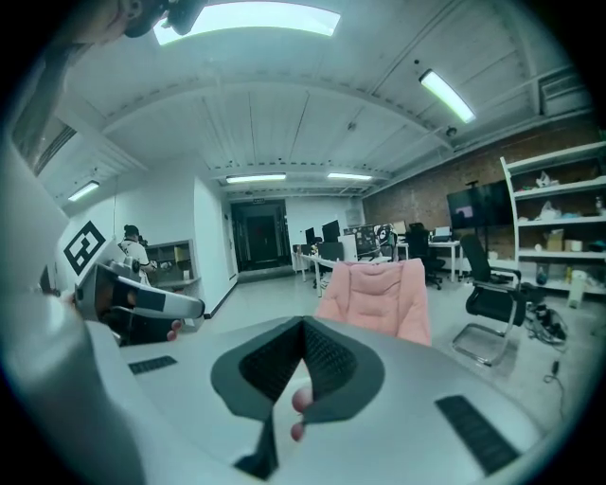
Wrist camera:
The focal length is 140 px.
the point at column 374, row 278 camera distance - 90 cm
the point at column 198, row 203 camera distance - 202 cm
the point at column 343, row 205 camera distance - 498 cm
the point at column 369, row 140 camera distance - 227 cm
